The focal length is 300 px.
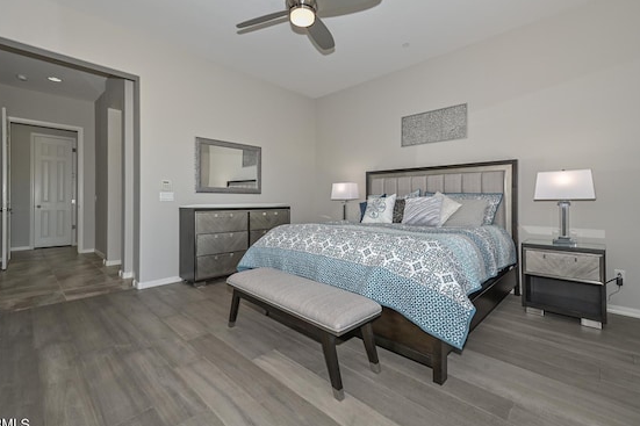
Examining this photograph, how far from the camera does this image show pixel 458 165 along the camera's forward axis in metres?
3.72

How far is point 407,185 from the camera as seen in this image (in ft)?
13.7

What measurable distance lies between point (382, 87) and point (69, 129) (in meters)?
5.77

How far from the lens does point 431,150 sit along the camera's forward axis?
403 cm

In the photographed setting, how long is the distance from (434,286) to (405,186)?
2589mm

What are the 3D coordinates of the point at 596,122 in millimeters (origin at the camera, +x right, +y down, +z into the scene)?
(2679, -885, 2860)

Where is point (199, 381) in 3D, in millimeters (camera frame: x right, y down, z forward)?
(-713, 988, 1791)

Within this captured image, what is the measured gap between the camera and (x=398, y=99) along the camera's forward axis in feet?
14.2

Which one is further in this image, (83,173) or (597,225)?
(83,173)

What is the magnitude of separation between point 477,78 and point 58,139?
812 cm

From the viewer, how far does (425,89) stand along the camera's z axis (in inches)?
159

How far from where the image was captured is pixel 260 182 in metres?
4.78

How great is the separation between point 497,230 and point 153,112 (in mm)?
4136

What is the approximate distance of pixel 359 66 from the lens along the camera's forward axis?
13.8 feet

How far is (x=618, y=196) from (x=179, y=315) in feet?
13.9

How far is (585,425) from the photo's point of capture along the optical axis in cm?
146

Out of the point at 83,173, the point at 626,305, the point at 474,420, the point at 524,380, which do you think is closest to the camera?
the point at 474,420

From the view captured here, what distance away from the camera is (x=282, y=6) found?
9.48 ft

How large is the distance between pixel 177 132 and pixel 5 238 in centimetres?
300

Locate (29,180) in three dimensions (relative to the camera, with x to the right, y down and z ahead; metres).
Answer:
(-6.08, -0.69, 6.11)

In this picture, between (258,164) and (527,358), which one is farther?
(258,164)

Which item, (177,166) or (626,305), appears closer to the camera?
(626,305)

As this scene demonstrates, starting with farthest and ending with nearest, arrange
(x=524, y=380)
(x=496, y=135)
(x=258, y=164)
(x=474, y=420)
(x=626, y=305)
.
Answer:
1. (x=258, y=164)
2. (x=496, y=135)
3. (x=626, y=305)
4. (x=524, y=380)
5. (x=474, y=420)
